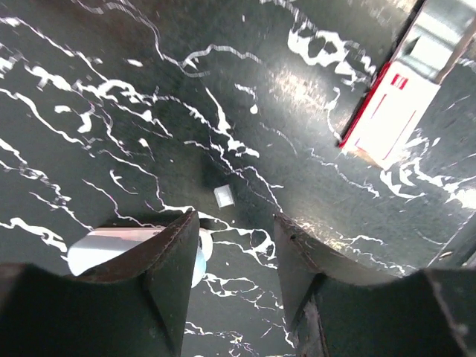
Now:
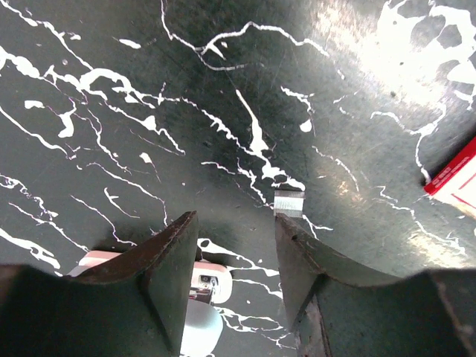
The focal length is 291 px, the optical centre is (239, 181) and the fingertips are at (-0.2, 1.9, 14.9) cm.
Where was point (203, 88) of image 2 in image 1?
[183, 88]
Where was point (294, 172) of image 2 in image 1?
[250, 143]
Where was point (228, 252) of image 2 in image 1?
[208, 216]
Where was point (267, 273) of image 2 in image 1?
[239, 232]
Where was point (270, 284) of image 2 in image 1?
[243, 243]
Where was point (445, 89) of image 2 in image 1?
[336, 79]
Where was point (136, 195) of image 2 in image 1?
[135, 174]
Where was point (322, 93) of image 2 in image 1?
[261, 86]
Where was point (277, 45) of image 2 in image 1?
[229, 59]
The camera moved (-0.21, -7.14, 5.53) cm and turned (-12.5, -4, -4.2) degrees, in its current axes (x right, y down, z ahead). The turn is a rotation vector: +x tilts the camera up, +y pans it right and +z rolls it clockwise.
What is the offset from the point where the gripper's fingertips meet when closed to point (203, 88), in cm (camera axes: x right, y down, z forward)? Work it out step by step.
Match in image 1: (183, 88)
Lens distortion: small
Corrected for the turn = (183, 88) rotated by (12.5, 4, 4.2) degrees = (209, 9)
Parallax in y = 9 - 88 = -79 px
Pixels from centre = 9 - 181 = -172 px
Depth = (focal length · move down - pixels from centre · move ahead) / parallax = (291 · (-7.14) - (-172) · 5.53) / (-79) = (-2077.74 - (-951.16)) / (-79) = -1126.58 / (-79) = 14.3 cm
Right of the camera = (x - centre x) · depth / focal length = (203 - 239) · 14.3 / 291 = -1.8 cm
Down from the camera = (y - centre y) · depth / focal length = (88 - 181) · 14.3 / 291 = -4.6 cm
Offset = (right, down, depth) - fingertips = (-1.8, -4.6, 14.3) - (-0.2, 1.9, 14.9) = (-1.6, -6.5, -0.6) cm
Between the fingers? no
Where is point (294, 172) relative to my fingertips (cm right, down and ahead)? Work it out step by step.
Match in image 1: (250, 143)
Lens distortion: small
Corrected for the turn = (250, 143) rotated by (12.5, 4, 4.2) degrees = (277, 77)
Parallax in y = 77 - 172 = -95 px
Pixels from centre = 77 - 181 = -104 px
Depth = (focal length · move down - pixels from centre · move ahead) / parallax = (291 · (-7.14) - (-104) · 5.53) / (-95) = (-2077.74 - (-575.12)) / (-95) = -1502.62 / (-95) = 15.8 cm
Right of the camera = (x - centre x) · depth / focal length = (294 - 239) · 15.8 / 291 = 3.0 cm
Down from the camera = (y - centre y) · depth / focal length = (172 - 181) · 15.8 / 291 = -0.5 cm
Offset = (right, down, depth) - fingertips = (3.0, -0.5, 15.8) - (-0.2, 1.9, 14.9) = (3.2, -2.4, 0.9) cm
Between the fingers? no
